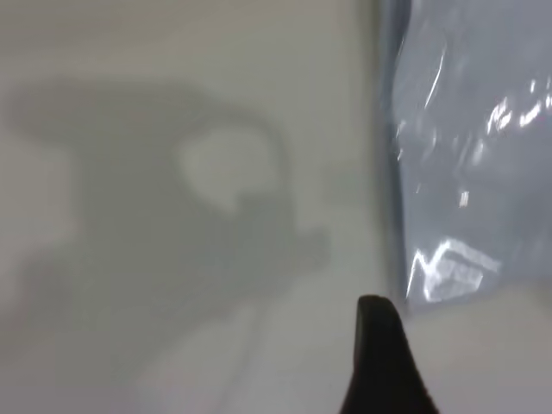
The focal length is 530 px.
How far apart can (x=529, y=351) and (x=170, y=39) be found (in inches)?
11.48

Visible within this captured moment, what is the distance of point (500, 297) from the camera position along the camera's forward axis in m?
0.336

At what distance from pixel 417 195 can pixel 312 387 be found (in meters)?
0.126

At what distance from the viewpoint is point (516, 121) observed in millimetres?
318

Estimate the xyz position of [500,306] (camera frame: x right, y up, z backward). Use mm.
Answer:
(138, -59, -337)

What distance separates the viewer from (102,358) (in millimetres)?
266

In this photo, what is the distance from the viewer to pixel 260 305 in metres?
0.288

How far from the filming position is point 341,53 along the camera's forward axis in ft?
0.933

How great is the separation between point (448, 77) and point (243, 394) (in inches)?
8.29

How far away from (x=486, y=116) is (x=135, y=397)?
0.249 meters

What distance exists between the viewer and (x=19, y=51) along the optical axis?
0.787 ft

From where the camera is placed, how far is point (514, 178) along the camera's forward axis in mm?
325

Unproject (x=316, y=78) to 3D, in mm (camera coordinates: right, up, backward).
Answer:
(18, 72, -282)

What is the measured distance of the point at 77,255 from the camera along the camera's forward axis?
25.7 cm

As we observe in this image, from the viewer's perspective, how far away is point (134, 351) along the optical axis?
270 mm

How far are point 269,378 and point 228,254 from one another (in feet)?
0.245

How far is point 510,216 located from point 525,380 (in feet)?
0.370

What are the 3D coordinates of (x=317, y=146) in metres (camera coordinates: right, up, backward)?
(0.020, 0.037, -0.287)
